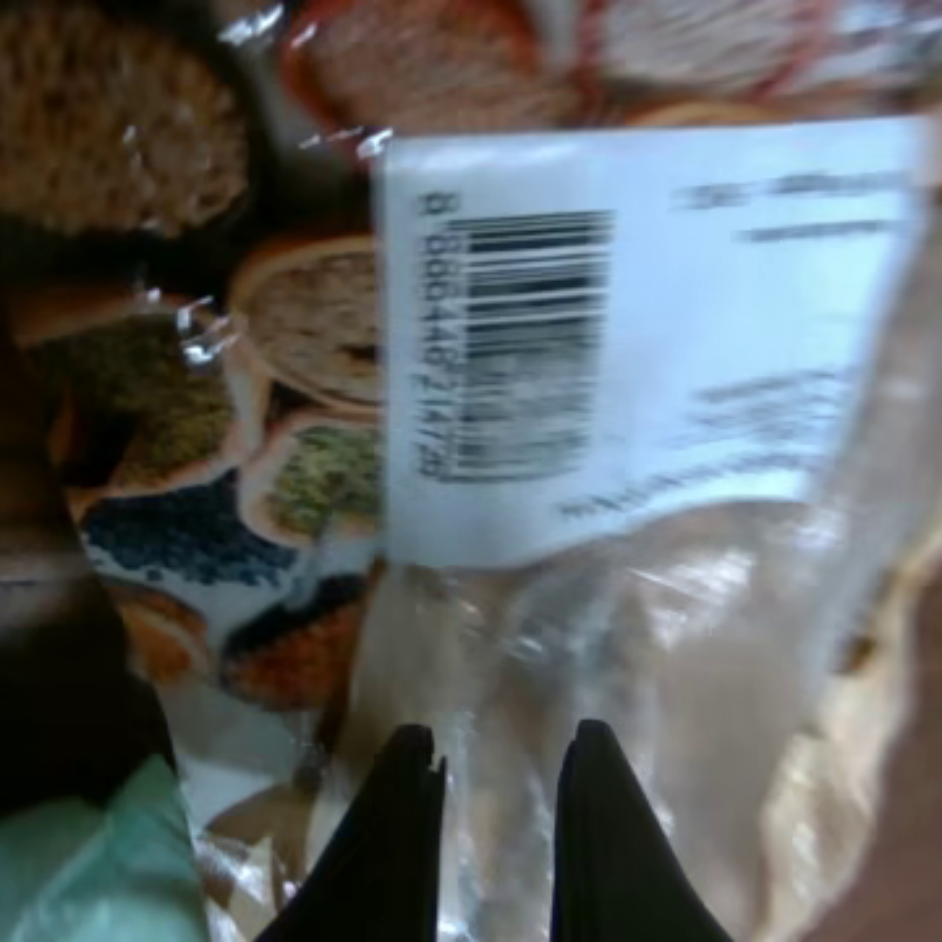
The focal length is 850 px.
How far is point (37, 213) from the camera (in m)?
0.073
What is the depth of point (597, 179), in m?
0.088
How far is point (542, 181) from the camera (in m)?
0.085
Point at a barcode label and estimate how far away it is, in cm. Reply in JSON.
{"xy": [529, 257], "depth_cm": 8.8}
